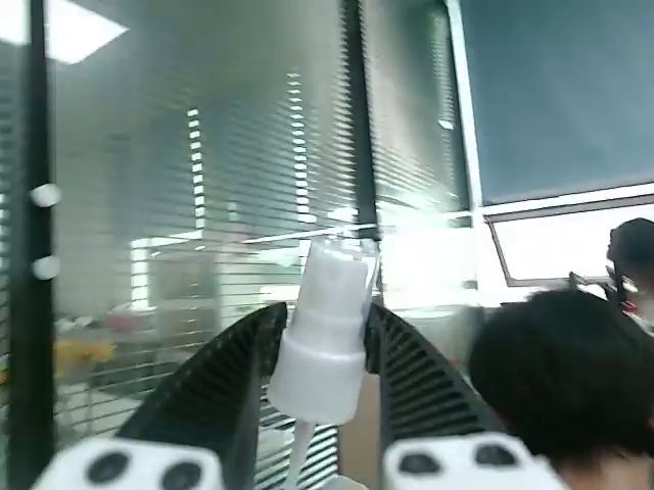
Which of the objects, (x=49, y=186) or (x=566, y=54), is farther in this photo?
(x=566, y=54)

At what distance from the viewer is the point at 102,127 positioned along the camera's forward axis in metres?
0.698

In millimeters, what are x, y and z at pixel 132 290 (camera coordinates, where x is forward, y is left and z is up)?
(704, 310, -69)

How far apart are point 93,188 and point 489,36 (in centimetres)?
176.5

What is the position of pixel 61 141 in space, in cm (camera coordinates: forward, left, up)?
(65.3, 38.7, 14.7)

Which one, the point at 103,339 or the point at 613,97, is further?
the point at 613,97

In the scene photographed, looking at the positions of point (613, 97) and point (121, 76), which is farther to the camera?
point (613, 97)

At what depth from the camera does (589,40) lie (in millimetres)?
1745

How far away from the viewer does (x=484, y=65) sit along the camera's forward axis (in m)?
1.922

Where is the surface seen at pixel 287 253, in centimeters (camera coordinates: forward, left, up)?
(95.6, 10.0, -1.7)

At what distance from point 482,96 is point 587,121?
41.1 centimetres

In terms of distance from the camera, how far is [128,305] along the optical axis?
69.7cm

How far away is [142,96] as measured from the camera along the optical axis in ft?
2.471

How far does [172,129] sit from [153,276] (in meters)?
0.253

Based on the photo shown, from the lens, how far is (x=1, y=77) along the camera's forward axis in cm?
60.8

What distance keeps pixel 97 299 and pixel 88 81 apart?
32.5 cm

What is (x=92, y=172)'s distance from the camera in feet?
2.233

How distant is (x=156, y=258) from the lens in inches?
29.06

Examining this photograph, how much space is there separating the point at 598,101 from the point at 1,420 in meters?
1.977

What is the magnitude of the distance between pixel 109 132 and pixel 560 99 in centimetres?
168.3

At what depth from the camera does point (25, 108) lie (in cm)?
62.4
